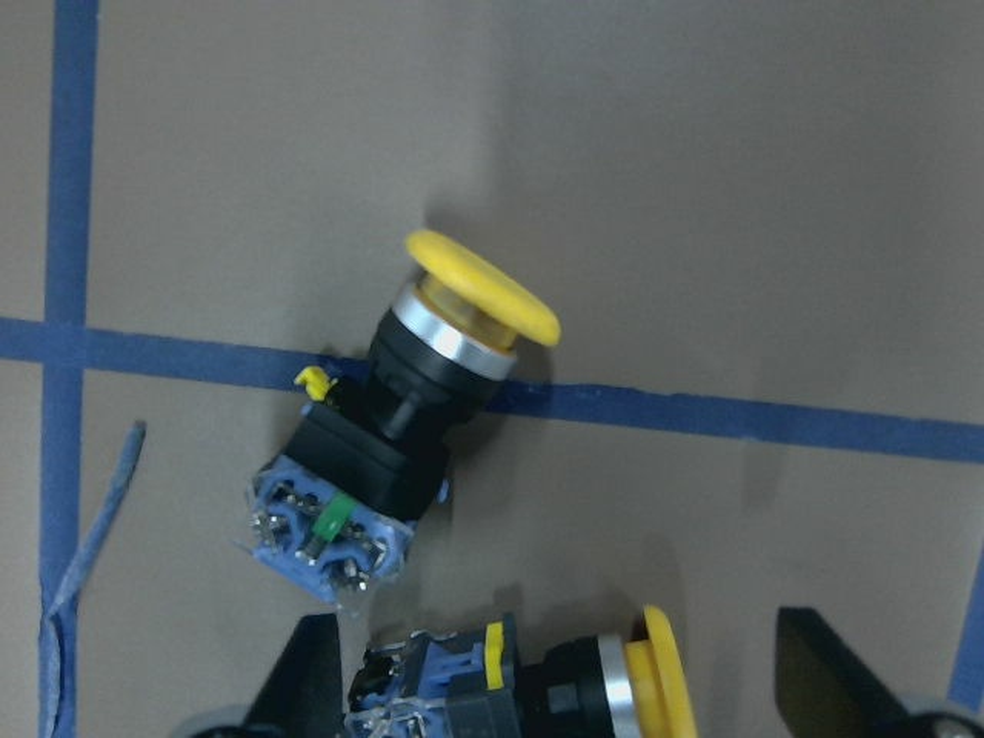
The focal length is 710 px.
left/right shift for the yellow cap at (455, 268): left: 0.020 m
